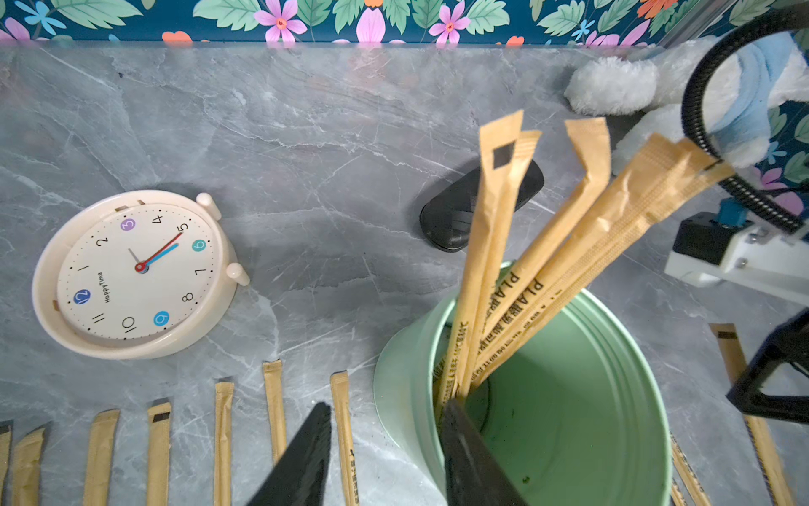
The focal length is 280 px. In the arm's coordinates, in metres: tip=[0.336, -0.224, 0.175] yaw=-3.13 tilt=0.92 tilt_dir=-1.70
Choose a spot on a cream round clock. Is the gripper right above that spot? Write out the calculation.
Cream round clock: at (139, 273)
Where the gripper would land: (357, 403)
Gap right in the image: about -0.173 m
Gap up in the image: about 0.086 m
Image right, in the arm's axes = (cos(yaw), sin(yaw)) = (cos(-3.13), sin(-3.13)) = (-1.000, -0.012)
Image up, in the arm's axes = (-sin(yaw), cos(yaw)) = (0.012, -1.000)
Move = gap right * image right + gap up * image up = -0.173 * (-1.000, -0.012) + 0.086 * (0.012, -1.000) = (0.174, -0.084) m
Goal = tip + move = (0.336, -0.224) + (0.174, -0.084) = (0.510, -0.308) m
Length of the move = sqrt(0.174^2 + (-0.084)^2) = 0.193 m
Lined up (within 0.02 m)? 0.193 >= 0.02, so no
